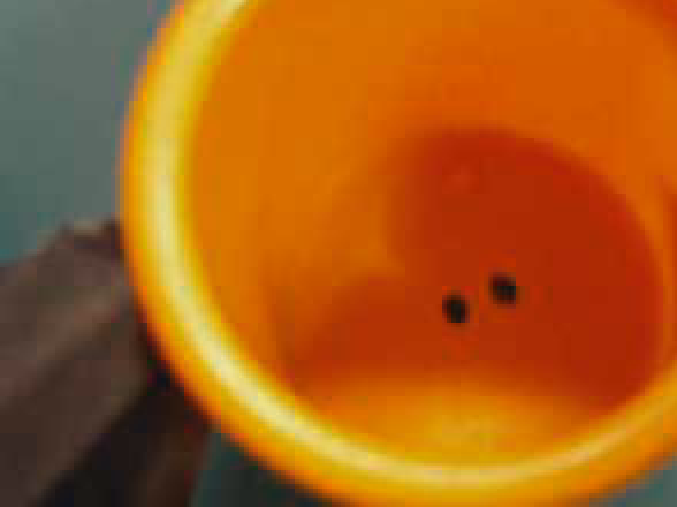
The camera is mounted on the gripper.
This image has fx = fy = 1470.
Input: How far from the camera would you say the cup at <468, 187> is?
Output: 17 cm
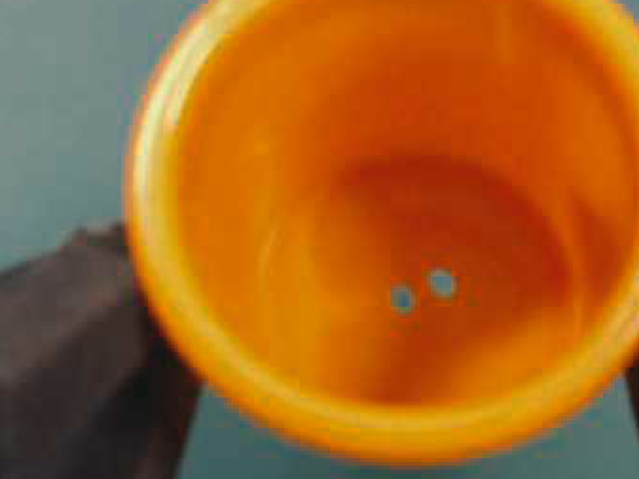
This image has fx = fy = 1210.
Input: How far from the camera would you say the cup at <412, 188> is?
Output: 17 cm
